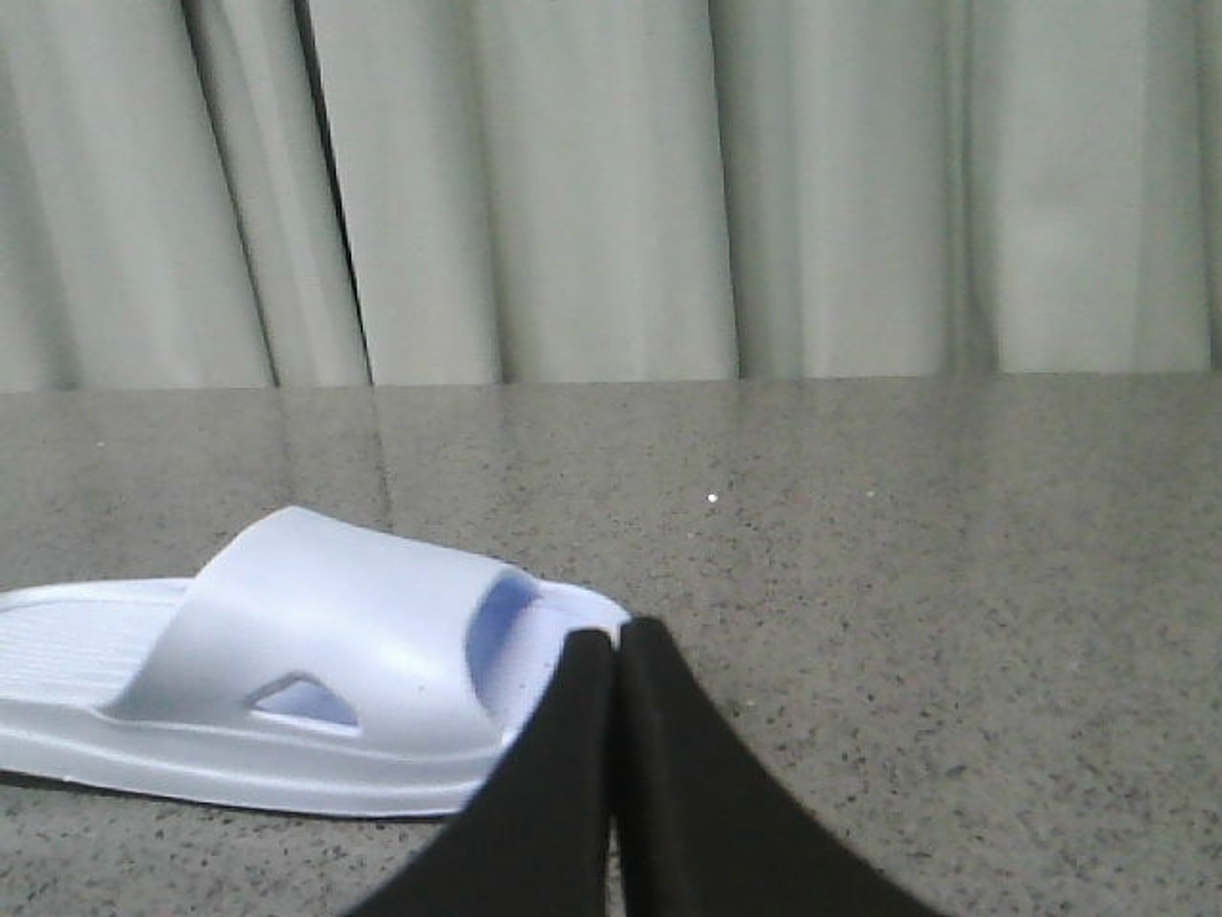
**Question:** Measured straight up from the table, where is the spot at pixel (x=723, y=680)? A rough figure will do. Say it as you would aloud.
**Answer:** Zero centimetres

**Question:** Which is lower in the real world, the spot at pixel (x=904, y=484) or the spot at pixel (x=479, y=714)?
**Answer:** The spot at pixel (x=904, y=484)

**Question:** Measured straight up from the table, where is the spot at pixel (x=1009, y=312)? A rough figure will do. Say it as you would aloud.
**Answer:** Four centimetres

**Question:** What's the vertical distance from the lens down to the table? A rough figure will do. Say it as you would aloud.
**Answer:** Eighteen centimetres

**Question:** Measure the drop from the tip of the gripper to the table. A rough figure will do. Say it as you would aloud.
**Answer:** Eleven centimetres

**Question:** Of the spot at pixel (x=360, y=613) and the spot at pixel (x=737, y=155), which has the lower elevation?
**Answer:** The spot at pixel (x=360, y=613)

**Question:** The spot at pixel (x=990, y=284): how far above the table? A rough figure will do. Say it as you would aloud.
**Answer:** Five centimetres

